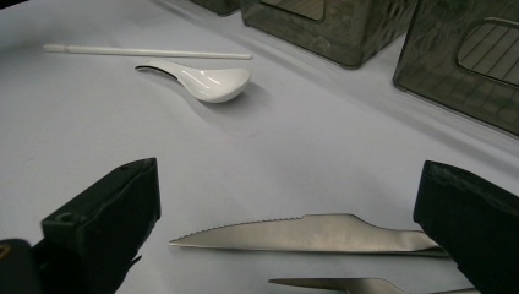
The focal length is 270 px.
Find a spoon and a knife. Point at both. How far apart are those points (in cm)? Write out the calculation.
Spoon: at (214, 85), depth ≈ 20.8 cm
Knife: at (316, 233), depth ≈ 13.7 cm
Gap in the image plane ≈ 11.3 cm
Depth gap = 20.8 − 13.7 = 7.1 cm
Total distance = √(gap in the image plane² + depth gap²) = √(11.3² + 7.1²) = 13.3 cm
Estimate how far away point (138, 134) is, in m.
0.202
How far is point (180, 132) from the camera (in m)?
0.198
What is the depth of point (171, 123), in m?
0.206
